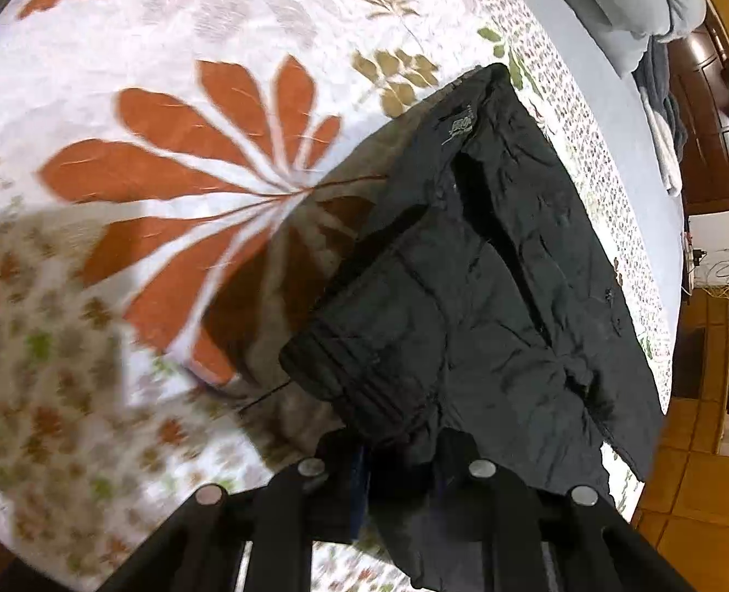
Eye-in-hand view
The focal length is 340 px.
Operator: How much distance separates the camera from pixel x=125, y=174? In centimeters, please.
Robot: 10.8 cm
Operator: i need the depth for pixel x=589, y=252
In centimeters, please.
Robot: 32.5 cm
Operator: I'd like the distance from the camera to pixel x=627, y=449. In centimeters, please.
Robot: 40.5 cm
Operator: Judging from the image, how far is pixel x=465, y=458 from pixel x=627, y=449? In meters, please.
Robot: 0.573 m
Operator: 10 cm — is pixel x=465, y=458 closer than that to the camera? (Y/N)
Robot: Y
